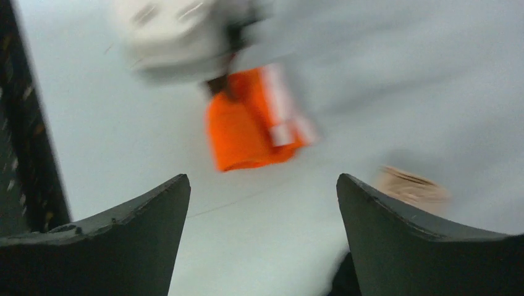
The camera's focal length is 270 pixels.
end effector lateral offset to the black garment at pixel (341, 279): Right: 8 centimeters
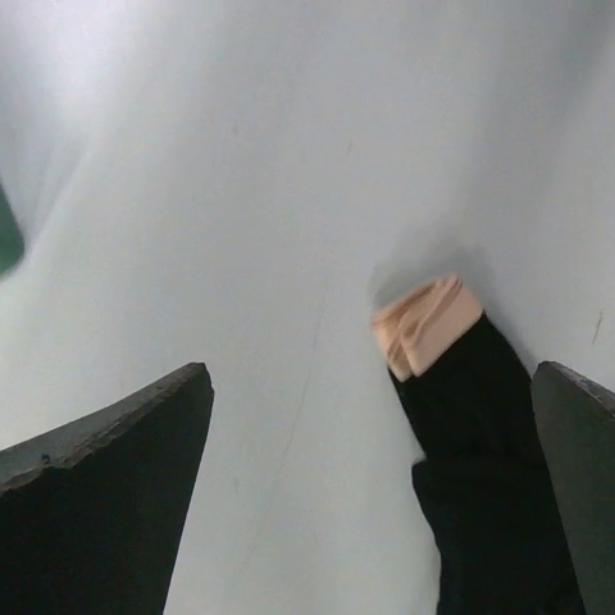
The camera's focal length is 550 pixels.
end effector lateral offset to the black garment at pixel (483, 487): Right: 7 centimeters
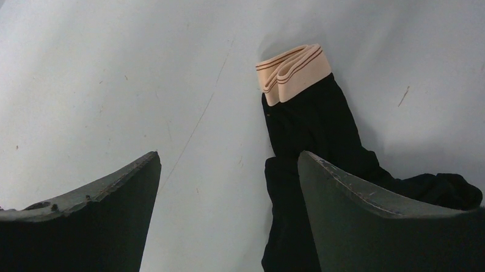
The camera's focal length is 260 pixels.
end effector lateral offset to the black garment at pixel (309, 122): Right: 8 centimeters
